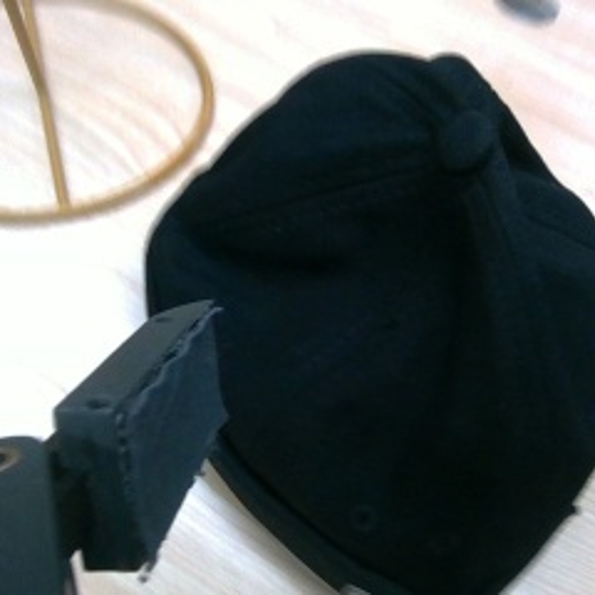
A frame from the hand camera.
- the black cap z distance from camera (centimeters): 16.0
- the top button depth estimate (centimeters): 14.2
- the top button - width (centimeters): 1.5
